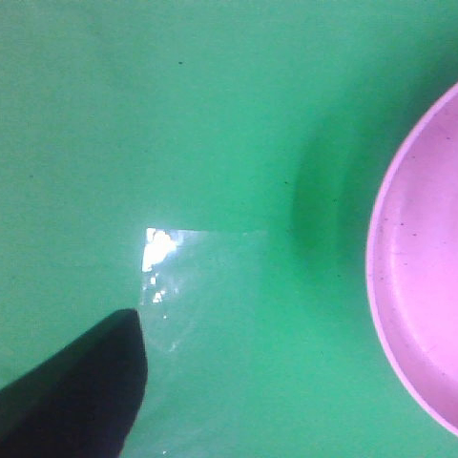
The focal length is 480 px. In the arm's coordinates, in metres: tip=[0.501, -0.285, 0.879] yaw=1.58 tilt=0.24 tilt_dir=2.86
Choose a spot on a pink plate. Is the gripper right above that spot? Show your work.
Pink plate: pixel (439, 252)
Where the gripper would land: (278, 243)
Offset right in the picture: about 0.079 m
Offset up in the picture: about -0.004 m
Picture right, in the arm's axes = (cos(yaw), sin(yaw)) = (cos(1.58), sin(1.58)) = (-0.009, 1.000)
Picture up, in the arm's axes = (-sin(yaw), cos(yaw)) = (-1.000, -0.009)
Move = offset right * picture right + offset up * picture up = 0.079 * (-0.009, 1.000) + (-0.004) * (-1.000, -0.009) = (0.003, 0.079) m
Goal = tip + move = (0.501, -0.285) + (0.003, 0.079) = (0.504, -0.206) m
Length of the move = sqrt(0.003^2 + 0.079^2) = 0.079 m
Lined up (within 0.02 m)? 0.079 >= 0.02, so no
